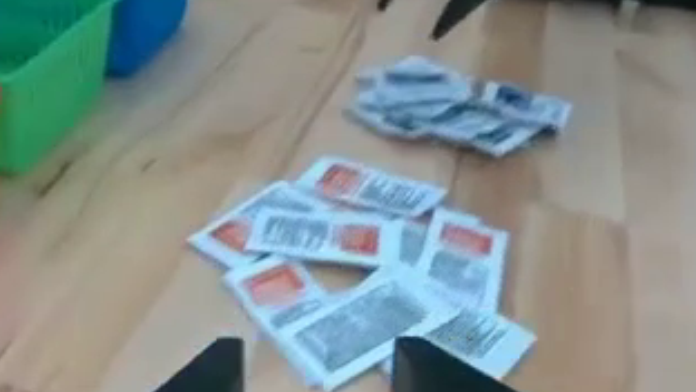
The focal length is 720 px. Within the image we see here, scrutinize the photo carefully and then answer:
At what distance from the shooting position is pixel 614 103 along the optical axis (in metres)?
0.437

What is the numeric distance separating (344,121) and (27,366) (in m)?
0.216

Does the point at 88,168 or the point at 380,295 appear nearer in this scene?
the point at 380,295

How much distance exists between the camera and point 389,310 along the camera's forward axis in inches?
10.75

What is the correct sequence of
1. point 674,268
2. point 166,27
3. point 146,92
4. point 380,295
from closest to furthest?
1. point 380,295
2. point 674,268
3. point 146,92
4. point 166,27

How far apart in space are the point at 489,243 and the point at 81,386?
6.97 inches

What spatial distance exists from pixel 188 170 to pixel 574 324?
0.183m

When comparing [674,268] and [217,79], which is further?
[217,79]

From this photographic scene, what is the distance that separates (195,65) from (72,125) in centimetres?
9.6

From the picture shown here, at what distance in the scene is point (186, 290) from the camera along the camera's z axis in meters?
0.276

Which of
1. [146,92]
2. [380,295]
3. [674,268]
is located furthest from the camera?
[146,92]

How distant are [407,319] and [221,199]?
10.7cm

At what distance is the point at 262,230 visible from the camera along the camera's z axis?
0.308 meters

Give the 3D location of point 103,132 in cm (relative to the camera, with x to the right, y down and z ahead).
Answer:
(-12.7, -3.3, 36.4)

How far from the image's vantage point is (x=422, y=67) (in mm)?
448

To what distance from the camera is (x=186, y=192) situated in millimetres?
328

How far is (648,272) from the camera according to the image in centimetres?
31.4

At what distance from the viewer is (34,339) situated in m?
0.246

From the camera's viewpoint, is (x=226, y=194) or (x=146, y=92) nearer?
(x=226, y=194)

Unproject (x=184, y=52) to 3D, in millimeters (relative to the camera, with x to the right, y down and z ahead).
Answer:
(-103, -89, 448)

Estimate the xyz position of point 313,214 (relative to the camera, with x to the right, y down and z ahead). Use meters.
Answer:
(-0.016, 0.009, 0.320)

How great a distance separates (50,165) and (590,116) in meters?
0.290

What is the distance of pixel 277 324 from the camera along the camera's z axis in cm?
26.4
